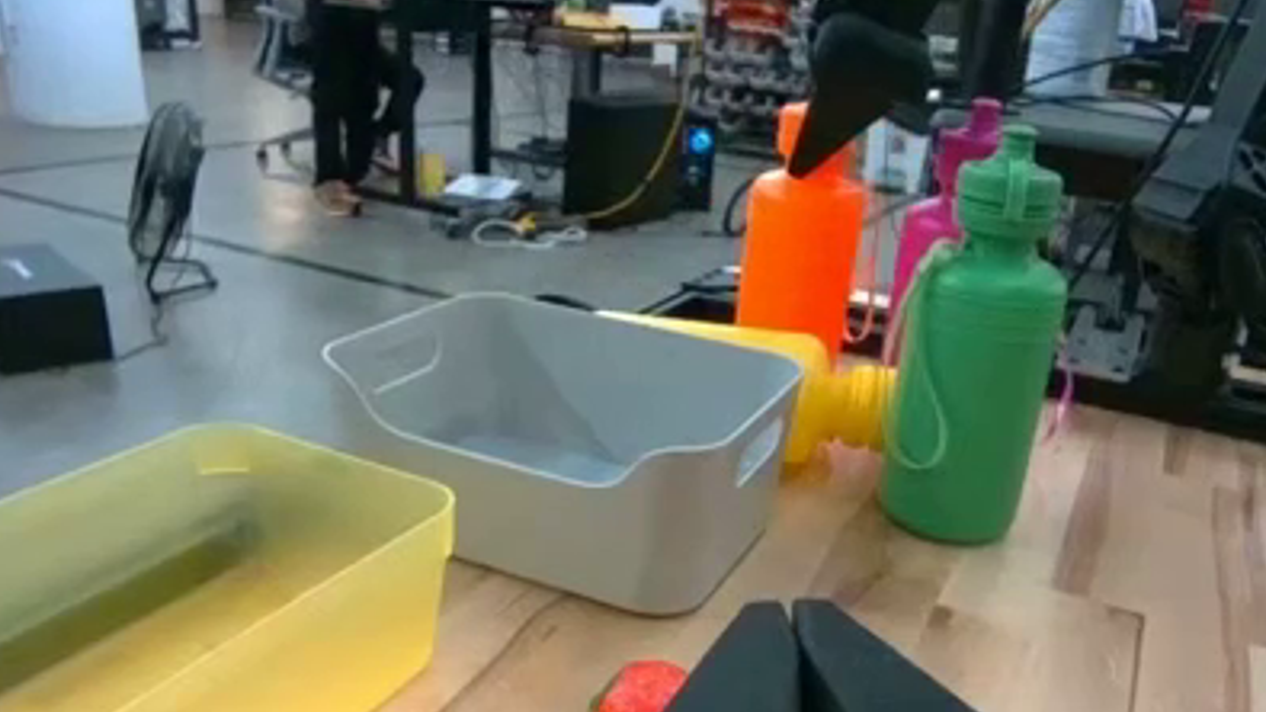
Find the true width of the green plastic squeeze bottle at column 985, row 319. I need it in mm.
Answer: 69
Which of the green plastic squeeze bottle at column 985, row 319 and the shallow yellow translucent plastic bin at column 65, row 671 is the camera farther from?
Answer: green plastic squeeze bottle
